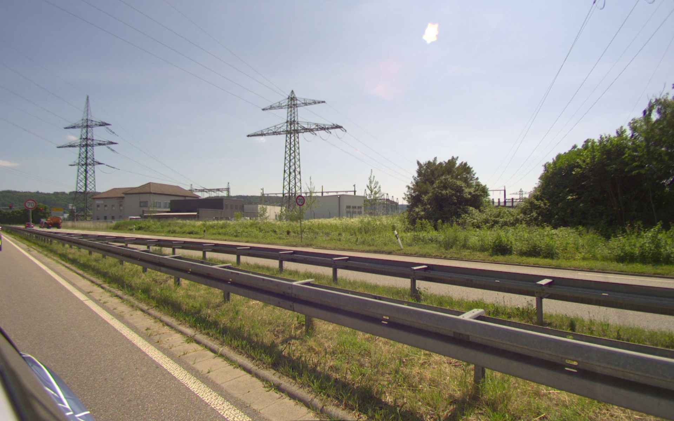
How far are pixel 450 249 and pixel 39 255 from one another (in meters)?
18.0

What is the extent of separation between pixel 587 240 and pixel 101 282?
17137 mm

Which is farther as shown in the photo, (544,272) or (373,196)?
(373,196)

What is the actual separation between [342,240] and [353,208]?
17.2 m

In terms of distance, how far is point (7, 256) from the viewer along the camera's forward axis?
14.7 metres

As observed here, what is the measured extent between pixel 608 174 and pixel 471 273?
1399cm

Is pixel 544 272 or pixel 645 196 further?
pixel 645 196

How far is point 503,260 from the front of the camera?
14.2m

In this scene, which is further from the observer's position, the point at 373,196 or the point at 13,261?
the point at 373,196

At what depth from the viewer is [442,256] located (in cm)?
1609

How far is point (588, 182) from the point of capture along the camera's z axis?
781 inches

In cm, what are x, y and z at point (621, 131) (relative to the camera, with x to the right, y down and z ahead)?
(1487, -388, 1796)

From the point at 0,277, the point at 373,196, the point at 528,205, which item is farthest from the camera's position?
the point at 373,196

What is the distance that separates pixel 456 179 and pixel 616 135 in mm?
10180

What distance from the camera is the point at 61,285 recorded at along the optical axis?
7671mm

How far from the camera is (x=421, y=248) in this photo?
17.9 m

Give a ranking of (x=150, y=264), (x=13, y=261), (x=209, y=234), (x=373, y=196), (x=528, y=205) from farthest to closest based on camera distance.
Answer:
(x=209, y=234), (x=373, y=196), (x=528, y=205), (x=13, y=261), (x=150, y=264)

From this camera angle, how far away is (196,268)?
9575mm

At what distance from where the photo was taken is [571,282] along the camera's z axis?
924 cm

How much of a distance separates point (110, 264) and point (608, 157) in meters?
23.9

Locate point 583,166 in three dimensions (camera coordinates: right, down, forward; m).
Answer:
(15.16, -2.51, 21.10)

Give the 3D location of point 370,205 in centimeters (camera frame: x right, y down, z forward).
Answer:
(362, -33, 3250)

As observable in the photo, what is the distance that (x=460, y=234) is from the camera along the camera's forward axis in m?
16.8
